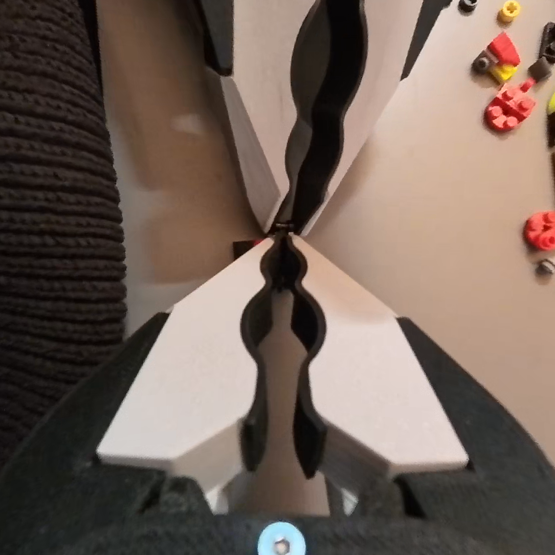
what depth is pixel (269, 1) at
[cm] 10.0 centimetres
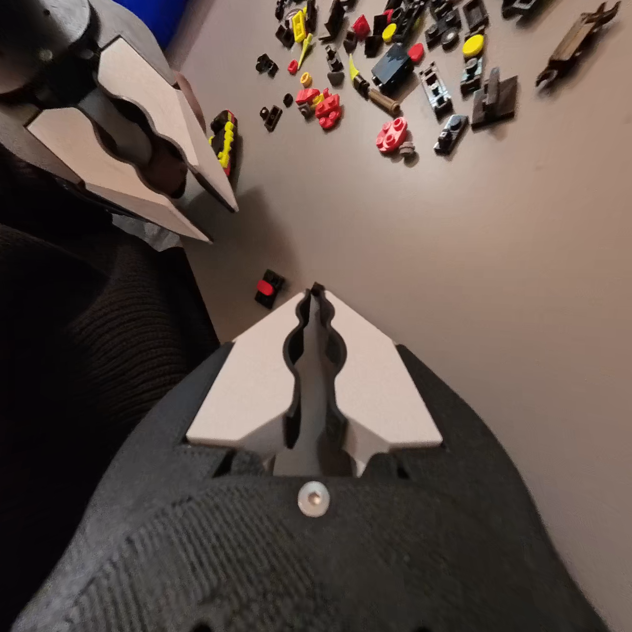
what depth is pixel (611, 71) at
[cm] 9.7 centimetres
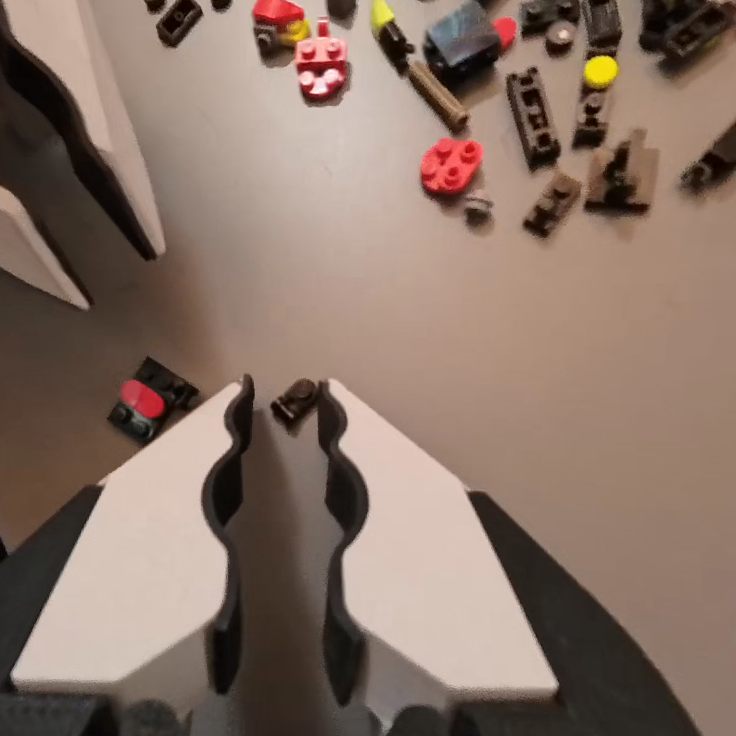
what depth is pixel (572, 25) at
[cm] 17.8 centimetres
